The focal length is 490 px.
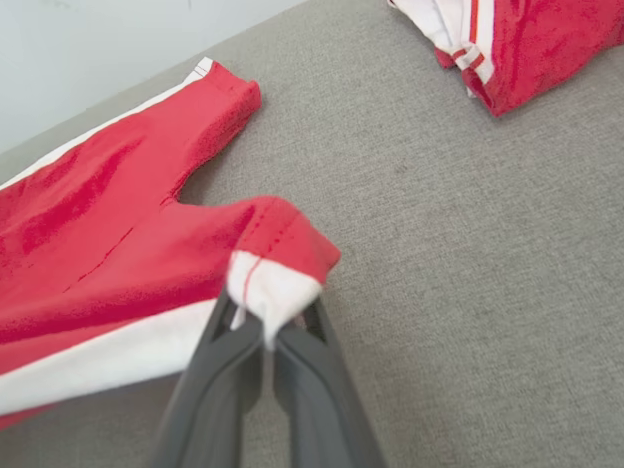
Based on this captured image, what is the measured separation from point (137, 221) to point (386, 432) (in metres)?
0.166

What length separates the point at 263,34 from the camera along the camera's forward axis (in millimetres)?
411

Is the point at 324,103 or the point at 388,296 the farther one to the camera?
the point at 324,103

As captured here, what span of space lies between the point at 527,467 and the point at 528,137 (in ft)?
0.461

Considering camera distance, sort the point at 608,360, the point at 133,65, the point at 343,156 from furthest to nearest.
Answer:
1. the point at 133,65
2. the point at 343,156
3. the point at 608,360

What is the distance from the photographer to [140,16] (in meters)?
0.632

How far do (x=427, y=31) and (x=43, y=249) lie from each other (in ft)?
0.864

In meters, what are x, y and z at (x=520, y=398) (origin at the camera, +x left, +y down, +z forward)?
(-0.076, 0.060, 0.192)

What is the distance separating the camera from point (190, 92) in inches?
13.73

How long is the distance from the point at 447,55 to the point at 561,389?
0.588ft

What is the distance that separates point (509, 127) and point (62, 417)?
0.861ft

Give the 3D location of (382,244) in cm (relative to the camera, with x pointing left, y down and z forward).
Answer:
(-3.3, 0.5, 23.9)

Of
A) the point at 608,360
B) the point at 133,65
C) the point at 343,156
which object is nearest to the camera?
the point at 608,360

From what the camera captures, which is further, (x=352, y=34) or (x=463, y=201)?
(x=352, y=34)

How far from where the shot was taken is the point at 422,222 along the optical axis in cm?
23.6

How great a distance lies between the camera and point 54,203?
0.295 meters

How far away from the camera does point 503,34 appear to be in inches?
9.54

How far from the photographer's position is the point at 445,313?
0.704 ft

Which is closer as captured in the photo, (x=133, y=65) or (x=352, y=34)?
(x=352, y=34)

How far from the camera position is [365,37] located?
0.337m

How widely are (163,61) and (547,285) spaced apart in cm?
62.5

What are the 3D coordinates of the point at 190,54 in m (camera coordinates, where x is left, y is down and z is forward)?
(0.173, -0.257, 0.678)

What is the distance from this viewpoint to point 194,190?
30.5 centimetres
